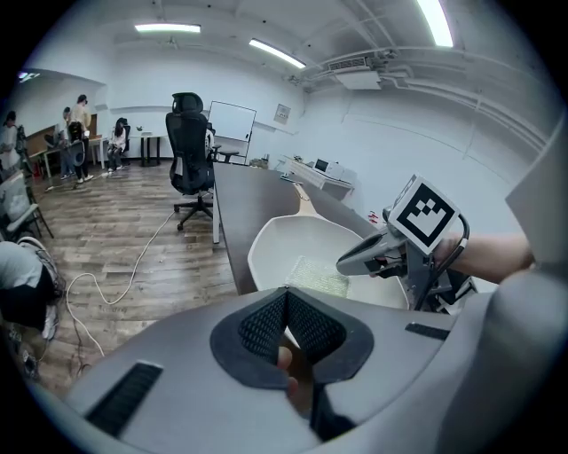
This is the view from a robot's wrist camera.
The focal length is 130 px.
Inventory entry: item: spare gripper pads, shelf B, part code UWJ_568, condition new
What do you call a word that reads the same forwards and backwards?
A palindrome

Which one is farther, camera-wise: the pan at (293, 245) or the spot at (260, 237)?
It would be the pan at (293, 245).

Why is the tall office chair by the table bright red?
The tall office chair is actually black, not red.

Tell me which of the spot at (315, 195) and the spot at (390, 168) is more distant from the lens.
Farther: the spot at (390, 168)

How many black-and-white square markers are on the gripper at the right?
One

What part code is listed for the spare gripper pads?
UWJ_568

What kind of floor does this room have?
Wood-look planks

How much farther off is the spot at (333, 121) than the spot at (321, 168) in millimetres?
758 mm more distance.

